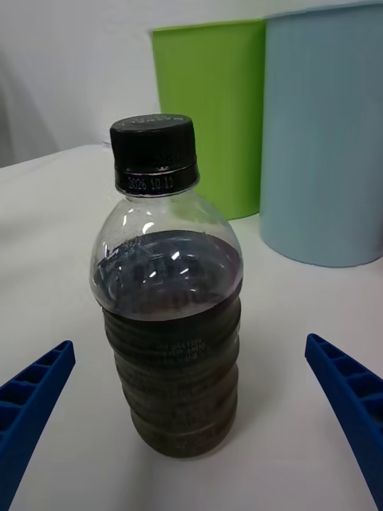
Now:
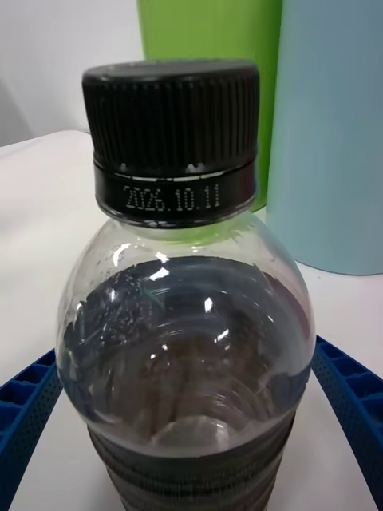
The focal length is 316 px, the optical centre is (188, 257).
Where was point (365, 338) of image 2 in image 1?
[330, 315]
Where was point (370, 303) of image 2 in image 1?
[340, 288]
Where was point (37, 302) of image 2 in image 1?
[64, 284]
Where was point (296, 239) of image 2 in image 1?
[281, 236]
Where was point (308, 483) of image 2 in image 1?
[268, 411]
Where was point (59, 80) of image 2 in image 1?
[84, 99]
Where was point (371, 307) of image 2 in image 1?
[340, 292]
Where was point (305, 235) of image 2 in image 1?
[288, 233]
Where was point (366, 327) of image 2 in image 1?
[333, 307]
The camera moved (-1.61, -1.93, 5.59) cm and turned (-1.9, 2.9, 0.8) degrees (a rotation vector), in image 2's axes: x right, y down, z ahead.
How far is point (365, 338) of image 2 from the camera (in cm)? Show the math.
Match in image 1: (330, 315)
Lens distortion: small
Without the rotation = (330, 315) rotated by (1.9, -2.9, -0.8) degrees = (311, 301)
Shift in x = 311 - 365 = -54 px
Pixels from centre = 311 - 188 = 123 px
Depth = (focal length * move right - pixels from centre * move ahead) / shift = (316 * (-1.61) - 123 * 5.59) / (-54) = (-508.76 - 687.57) / (-54) = -1196.33 / (-54) = 22.2 cm
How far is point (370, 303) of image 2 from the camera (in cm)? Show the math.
Match in image 1: (340, 288)
Lens distortion: small
Without the rotation = (340, 288) rotated by (1.9, -2.9, -0.8) degrees = (321, 275)
Shift in x = 321 - 370 = -49 px
Pixels from centre = 321 - 188 = 133 px
Depth = (focal length * move right - pixels from centre * move ahead) / shift = (316 * (-1.61) - 133 * 5.59) / (-49) = (-508.76 - 743.47) / (-49) = -1252.23 / (-49) = 25.6 cm
